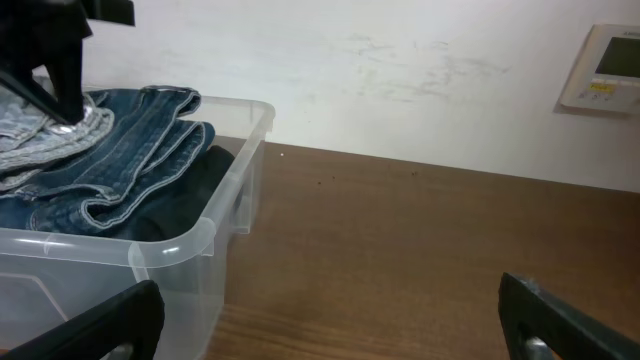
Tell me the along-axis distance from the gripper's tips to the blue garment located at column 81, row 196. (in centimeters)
12.0 centimeters

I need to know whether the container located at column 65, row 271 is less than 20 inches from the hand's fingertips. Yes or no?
yes

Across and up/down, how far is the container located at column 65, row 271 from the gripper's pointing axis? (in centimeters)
14.3 centimeters left / 5.3 centimeters down

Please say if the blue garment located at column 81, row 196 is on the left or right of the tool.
left

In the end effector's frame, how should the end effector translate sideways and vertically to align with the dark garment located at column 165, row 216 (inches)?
4.6 inches left / 2.3 inches down

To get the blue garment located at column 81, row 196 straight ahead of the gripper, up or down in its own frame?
down

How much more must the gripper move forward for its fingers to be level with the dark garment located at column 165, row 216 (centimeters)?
14.2 centimeters

